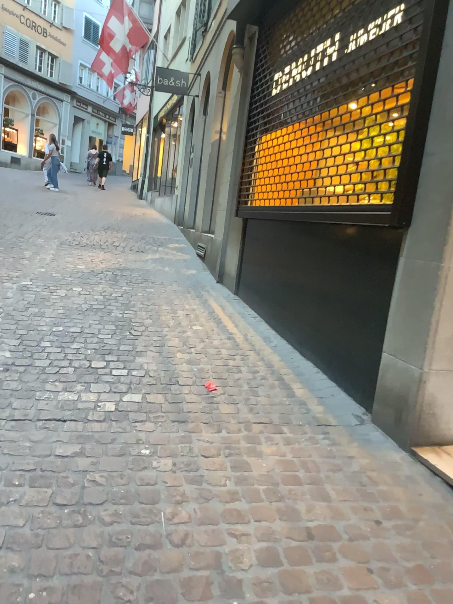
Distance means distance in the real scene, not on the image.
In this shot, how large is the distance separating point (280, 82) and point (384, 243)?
219cm

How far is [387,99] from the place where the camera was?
270 centimetres

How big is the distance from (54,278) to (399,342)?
3.50m

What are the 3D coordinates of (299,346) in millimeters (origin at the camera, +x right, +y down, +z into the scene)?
(538, 374, 3654)

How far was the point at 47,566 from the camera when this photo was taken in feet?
4.86

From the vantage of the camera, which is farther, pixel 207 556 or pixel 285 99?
pixel 285 99

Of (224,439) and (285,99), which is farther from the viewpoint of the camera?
(285,99)

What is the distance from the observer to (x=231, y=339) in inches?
150

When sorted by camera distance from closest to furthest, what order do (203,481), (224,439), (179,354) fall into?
(203,481), (224,439), (179,354)

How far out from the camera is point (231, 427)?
2.47 metres

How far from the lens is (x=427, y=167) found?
2.41 m

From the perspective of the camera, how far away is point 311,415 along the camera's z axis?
8.90 feet

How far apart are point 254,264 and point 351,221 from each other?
181 centimetres

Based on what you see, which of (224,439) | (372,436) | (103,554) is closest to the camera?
(103,554)

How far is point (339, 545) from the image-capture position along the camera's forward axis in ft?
5.65

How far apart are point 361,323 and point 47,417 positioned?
5.76 ft

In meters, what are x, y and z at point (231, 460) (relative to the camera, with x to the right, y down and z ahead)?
(0.02, 0.71, 2.18)

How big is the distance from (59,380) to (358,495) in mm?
1653

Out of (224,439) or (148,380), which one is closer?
(224,439)

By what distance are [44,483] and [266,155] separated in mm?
3279

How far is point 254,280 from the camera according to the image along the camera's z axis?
4727 mm

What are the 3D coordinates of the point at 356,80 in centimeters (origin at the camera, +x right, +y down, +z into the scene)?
(77, -127, 298)

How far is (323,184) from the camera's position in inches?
131
